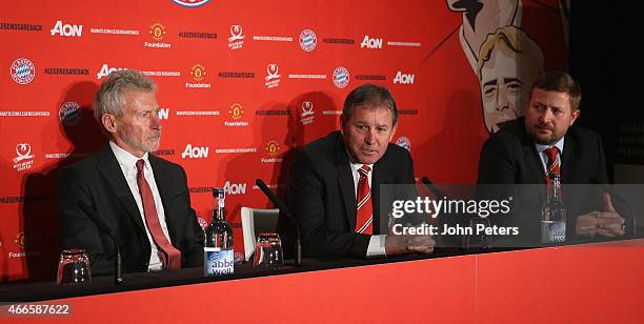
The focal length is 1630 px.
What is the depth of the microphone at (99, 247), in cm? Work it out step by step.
Edge pixels: (101, 203), (117, 284)
Real span parallel to the image plane ≈ 22.1 cm
Apparent span = √((117 − 101)² + (284 − 203)²) = 83 px
Depth = focal length × real span / apparent span = 1630 × 22.1 / 83 = 434.0 cm
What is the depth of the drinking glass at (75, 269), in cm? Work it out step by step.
Edge pixels: (73, 249), (73, 284)
Real span parallel to the image plane ≈ 9.9 cm
Apparent span = 284 − 249 = 35 px
Depth = focal length × real span / apparent span = 1630 × 9.9 / 35 = 461.1 cm
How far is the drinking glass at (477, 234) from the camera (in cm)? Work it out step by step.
Edge pixels: (477, 215), (477, 248)
Real span parallel to the image plane ≈ 11.8 cm
Apparent span = 248 − 215 = 33 px
Depth = focal length × real span / apparent span = 1630 × 11.8 / 33 = 582.8 cm
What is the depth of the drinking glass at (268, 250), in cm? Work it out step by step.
Edge pixels: (268, 232), (268, 268)
Real span parallel to the image plane ≈ 11.4 cm
Apparent span = 268 − 232 = 36 px
Depth = focal length × real span / apparent span = 1630 × 11.4 / 36 = 516.2 cm
